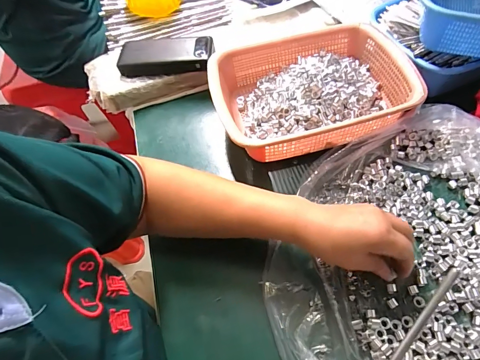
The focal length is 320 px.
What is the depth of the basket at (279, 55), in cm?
49.6
